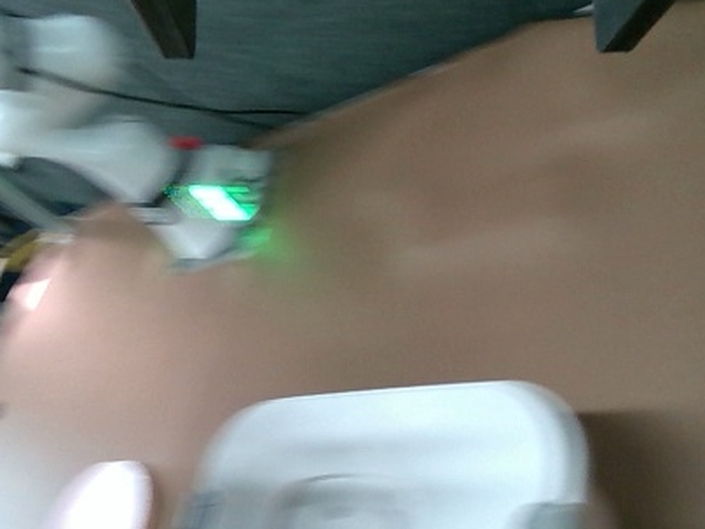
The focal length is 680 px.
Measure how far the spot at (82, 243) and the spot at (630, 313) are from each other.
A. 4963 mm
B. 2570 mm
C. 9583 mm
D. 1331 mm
D
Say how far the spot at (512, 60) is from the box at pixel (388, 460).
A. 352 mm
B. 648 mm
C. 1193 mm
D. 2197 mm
B
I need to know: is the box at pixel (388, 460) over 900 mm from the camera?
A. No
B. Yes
A
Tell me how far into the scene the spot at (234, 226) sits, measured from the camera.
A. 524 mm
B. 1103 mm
B
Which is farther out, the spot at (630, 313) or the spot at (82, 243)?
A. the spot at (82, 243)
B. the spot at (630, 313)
A
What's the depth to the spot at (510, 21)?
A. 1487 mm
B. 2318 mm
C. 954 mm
C
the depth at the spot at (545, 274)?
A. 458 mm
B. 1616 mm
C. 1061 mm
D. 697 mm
D
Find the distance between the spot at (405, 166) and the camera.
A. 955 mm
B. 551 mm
A
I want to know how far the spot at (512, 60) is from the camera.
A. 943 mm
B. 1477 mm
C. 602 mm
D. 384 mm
A
